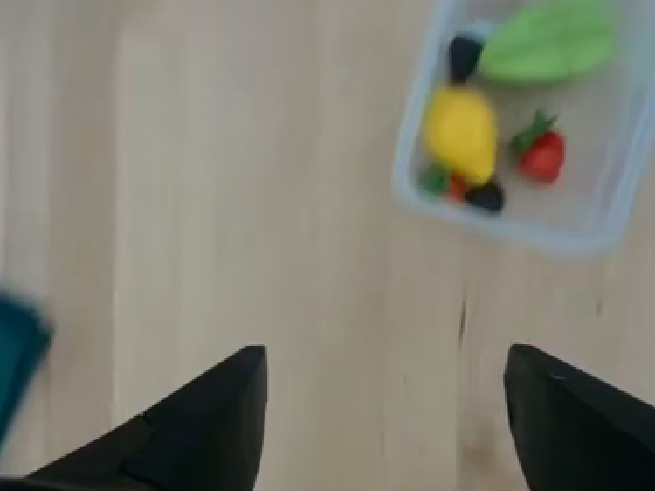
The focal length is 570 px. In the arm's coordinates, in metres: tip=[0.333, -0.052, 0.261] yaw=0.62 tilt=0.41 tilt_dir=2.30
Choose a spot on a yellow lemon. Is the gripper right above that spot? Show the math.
Yellow lemon: pixel (461, 130)
Where the gripper would land: (358, 328)
Gap right in the image ~ 0.063 m
Gap up in the image ~ 0.119 m
Image right, in the arm's axes = (cos(yaw), sin(yaw)) = (cos(0.62), sin(0.62)) = (0.814, 0.581)
Image up, in the arm's axes = (-sin(yaw), cos(yaw)) = (-0.581, 0.814)
Move = gap right * image right + gap up * image up = 0.063 * (0.814, 0.581) + 0.119 * (-0.581, 0.814) = (-0.018, 0.133) m
Goal = tip + move = (0.333, -0.052) + (-0.018, 0.133) = (0.315, 0.081) m
Distance to move = sqrt((-0.018)**2 + 0.133**2) = 0.134 m
Lined up (within 0.02 m)? 0.134 >= 0.02, so no
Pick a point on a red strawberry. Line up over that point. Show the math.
Red strawberry: pixel (538, 144)
Where the gripper would land: (358, 328)
Gap right in the image ~ 0.117 m
Gap up in the image ~ 0.117 m
Image right, in the arm's axes = (cos(yaw), sin(yaw)) = (cos(0.62), sin(0.62)) = (0.814, 0.581)
Image up, in the arm's axes = (-sin(yaw), cos(yaw)) = (-0.581, 0.814)
Move = gap right * image right + gap up * image up = 0.117 * (0.814, 0.581) + 0.117 * (-0.581, 0.814) = (0.027, 0.163) m
Goal = tip + move = (0.333, -0.052) + (0.027, 0.163) = (0.360, 0.111) m
Distance to move = sqrt(0.027**2 + 0.163**2) = 0.165 m
Lined up before moving (within 0.02 m)? 0.165 >= 0.02, so no
